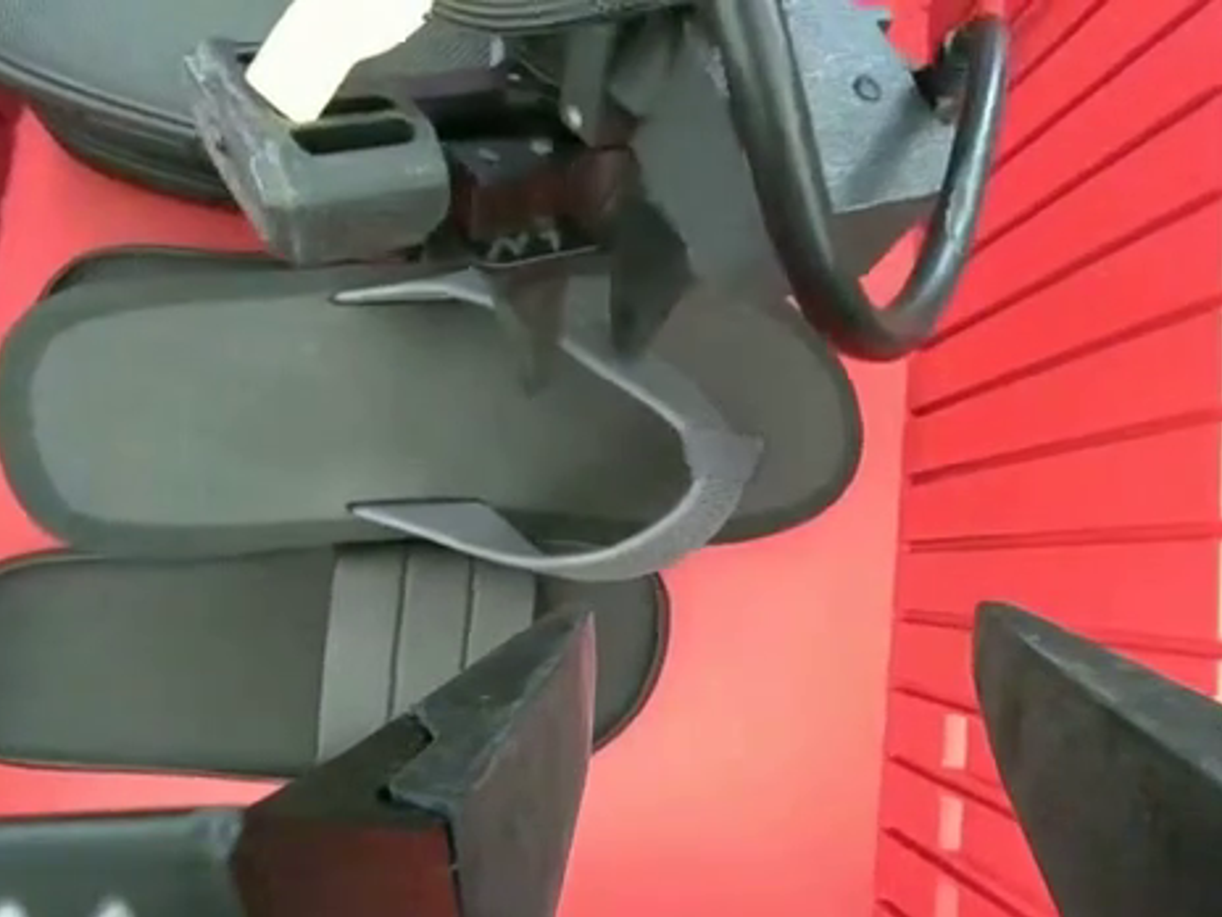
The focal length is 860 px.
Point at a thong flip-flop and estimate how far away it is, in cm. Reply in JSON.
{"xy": [240, 412], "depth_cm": 26.9}
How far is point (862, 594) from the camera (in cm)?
39.7
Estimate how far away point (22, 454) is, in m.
0.252
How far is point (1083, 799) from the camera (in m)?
0.081
